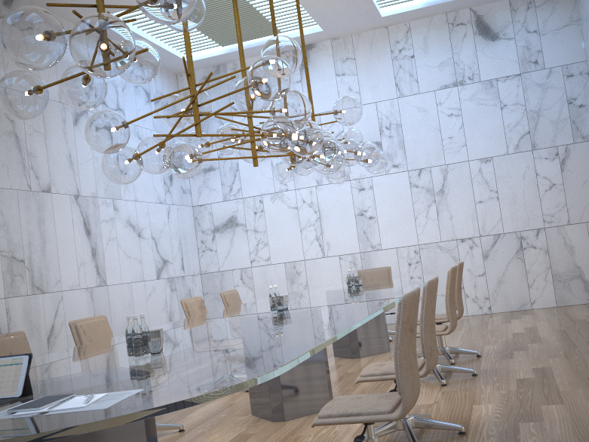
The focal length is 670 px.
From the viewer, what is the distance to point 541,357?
639 cm

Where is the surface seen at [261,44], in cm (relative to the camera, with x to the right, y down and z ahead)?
(-57, -302, 1148)

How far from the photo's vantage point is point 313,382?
5.36m

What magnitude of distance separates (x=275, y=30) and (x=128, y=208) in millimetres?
4609

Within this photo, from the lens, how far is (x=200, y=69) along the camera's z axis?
12.4 metres

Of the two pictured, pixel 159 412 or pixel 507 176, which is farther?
pixel 507 176

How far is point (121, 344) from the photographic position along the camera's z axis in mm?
4344

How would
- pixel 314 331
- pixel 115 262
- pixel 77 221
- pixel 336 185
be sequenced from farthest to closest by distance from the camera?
pixel 336 185 > pixel 115 262 > pixel 77 221 > pixel 314 331

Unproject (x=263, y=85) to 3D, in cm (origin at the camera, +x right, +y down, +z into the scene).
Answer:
(-19, -83, 412)

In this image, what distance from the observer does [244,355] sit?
291cm

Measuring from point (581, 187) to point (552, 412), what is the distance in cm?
679

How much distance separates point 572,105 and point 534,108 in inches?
22.5

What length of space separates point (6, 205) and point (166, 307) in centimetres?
374

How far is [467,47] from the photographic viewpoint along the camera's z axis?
10.9 m

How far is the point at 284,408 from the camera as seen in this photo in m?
5.22

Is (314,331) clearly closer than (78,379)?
No

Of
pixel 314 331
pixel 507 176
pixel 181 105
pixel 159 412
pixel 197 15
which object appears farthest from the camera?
pixel 507 176

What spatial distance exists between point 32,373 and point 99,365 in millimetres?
343

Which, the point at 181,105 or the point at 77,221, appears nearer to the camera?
the point at 181,105

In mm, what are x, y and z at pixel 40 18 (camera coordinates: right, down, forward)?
(-1098, -875, 2909)

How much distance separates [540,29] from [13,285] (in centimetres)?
857

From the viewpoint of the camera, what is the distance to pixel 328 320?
161 inches

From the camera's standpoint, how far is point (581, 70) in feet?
34.1
